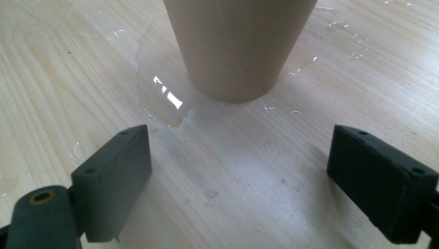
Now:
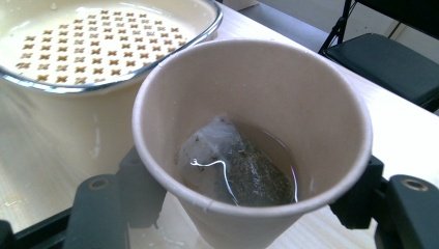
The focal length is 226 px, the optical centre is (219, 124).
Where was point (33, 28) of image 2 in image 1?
out of view
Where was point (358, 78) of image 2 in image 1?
out of view
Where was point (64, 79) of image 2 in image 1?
out of view
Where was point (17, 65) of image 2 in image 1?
out of view
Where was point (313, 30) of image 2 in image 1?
out of view
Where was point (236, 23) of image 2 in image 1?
out of view
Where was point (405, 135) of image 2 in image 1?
out of view
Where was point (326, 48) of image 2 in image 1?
out of view
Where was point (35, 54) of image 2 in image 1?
out of view
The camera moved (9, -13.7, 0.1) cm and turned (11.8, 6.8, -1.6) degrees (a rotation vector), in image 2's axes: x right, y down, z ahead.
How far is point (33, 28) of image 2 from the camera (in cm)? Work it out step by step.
Match in image 1: out of view, so can't triangulate
Depth by eye ≈ 16.7 cm
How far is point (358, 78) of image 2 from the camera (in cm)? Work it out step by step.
Match in image 1: out of view, so can't triangulate
Depth by eye ≈ 35.4 cm
